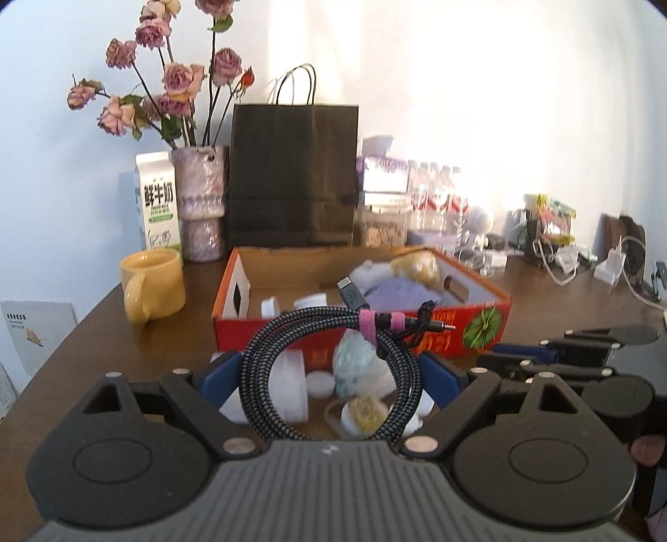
Could you figure out which of the surface at (282, 406) and the surface at (507, 245) is farther away? -> surface at (507, 245)
I need the actual distance from the surface at (374, 214) to the surface at (316, 322), not the on-screen one. (in cm) -> 51.5
how far between the surface at (456, 375) and the surface at (507, 245)
(in cm) -> 85.9
When you look at this photo, can you tell me which of the two, the surface at (374, 214) or the surface at (456, 375), is positioned farther away from the camera that took it? -> surface at (374, 214)
Say which is nearer to the lens: the surface at (316, 322) or the surface at (134, 143). -> surface at (316, 322)
Camera distance of the surface at (161, 294), in cm? -> 37.9
In three-dimensional space, how far apart are the surface at (161, 294) and the surface at (134, 143), in cm? -> 47.6
